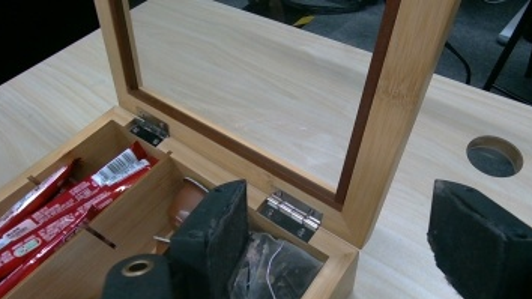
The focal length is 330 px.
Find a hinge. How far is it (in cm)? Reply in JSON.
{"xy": [286, 211], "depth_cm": 20.0}
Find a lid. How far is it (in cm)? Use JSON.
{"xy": [248, 80], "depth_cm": 20.7}
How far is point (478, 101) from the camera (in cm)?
34.7
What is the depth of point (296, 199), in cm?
19.6
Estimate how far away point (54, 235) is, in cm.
20.0
